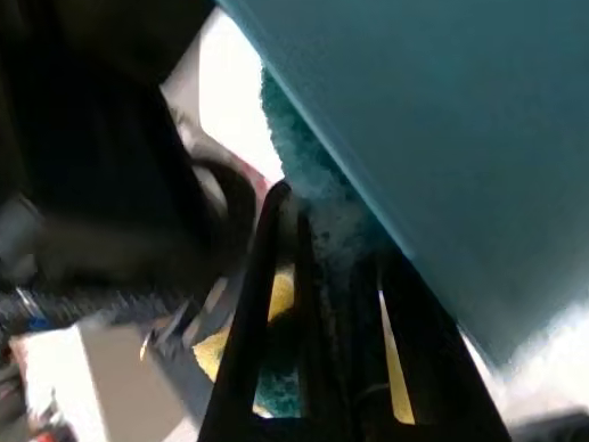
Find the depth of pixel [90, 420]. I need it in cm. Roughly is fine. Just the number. 156
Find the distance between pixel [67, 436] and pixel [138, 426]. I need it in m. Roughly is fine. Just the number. 0.20
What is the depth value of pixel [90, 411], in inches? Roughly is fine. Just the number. 61
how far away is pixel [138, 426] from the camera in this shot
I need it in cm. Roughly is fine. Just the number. 159
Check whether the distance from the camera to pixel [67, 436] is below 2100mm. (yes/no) yes
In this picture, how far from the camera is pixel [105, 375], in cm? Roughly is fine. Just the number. 152
